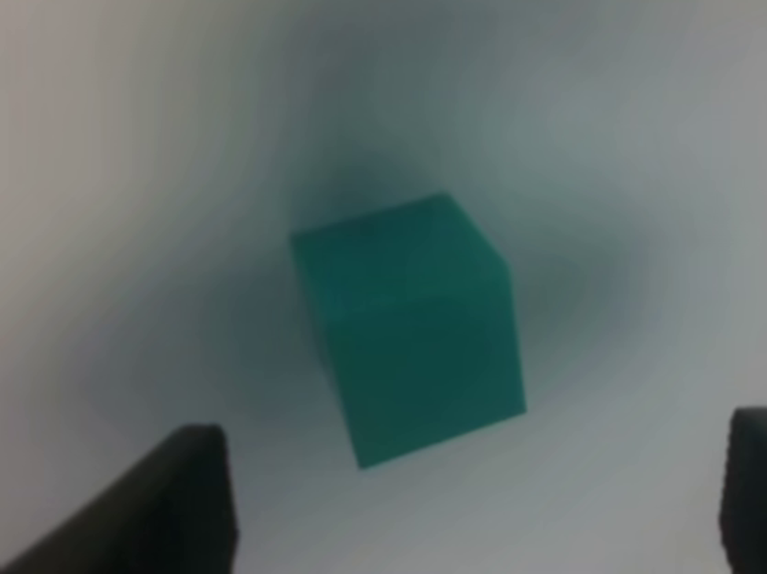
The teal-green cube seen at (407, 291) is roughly 0.043 meters across.
